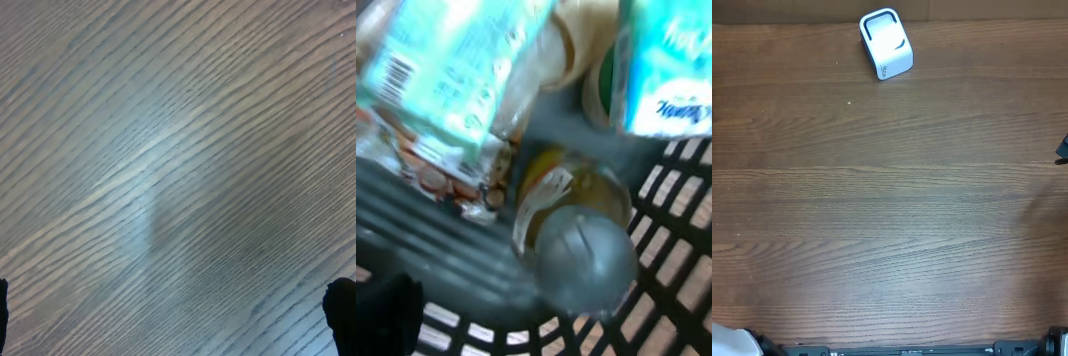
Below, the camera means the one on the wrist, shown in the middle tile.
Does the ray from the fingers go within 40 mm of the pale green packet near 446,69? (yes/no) no
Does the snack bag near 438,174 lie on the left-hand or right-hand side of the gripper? left
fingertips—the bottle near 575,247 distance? That's about 1.5 cm.
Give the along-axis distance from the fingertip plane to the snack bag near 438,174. 15.8 cm along the approach axis.
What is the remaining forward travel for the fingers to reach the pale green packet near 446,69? The pale green packet near 446,69: 15.1 cm.
